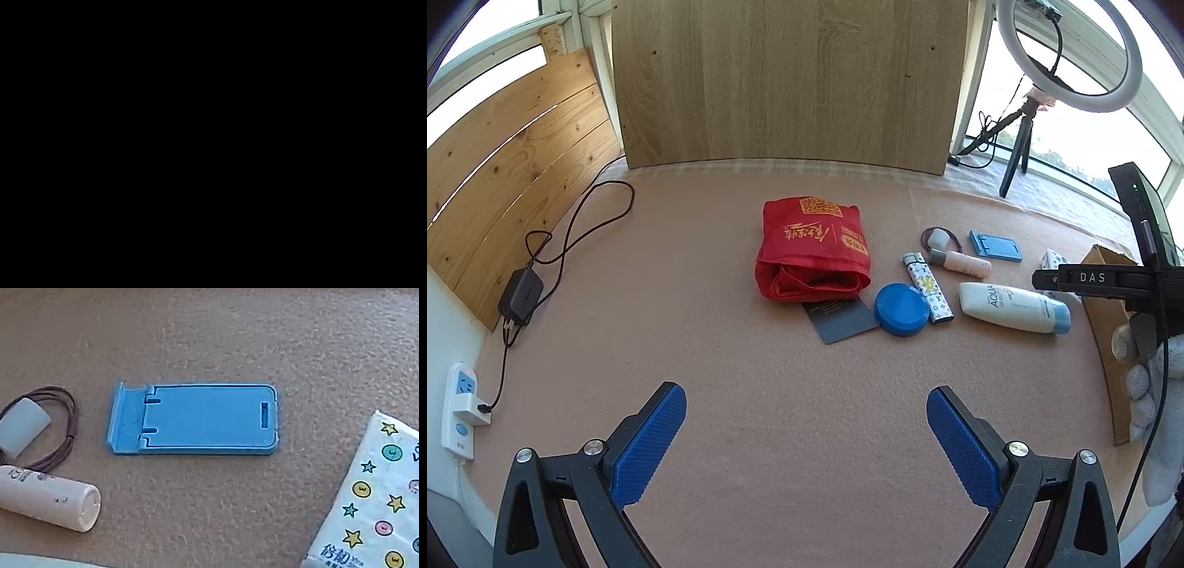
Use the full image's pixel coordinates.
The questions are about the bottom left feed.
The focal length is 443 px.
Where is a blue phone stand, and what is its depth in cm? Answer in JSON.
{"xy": [195, 419], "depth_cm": 20.2}
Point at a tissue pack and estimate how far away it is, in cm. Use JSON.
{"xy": [395, 530], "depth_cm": 14.8}
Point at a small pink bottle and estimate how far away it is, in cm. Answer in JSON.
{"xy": [41, 495], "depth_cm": 18.0}
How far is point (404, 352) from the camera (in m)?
0.215
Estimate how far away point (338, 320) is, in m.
0.227
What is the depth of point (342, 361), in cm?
21.5
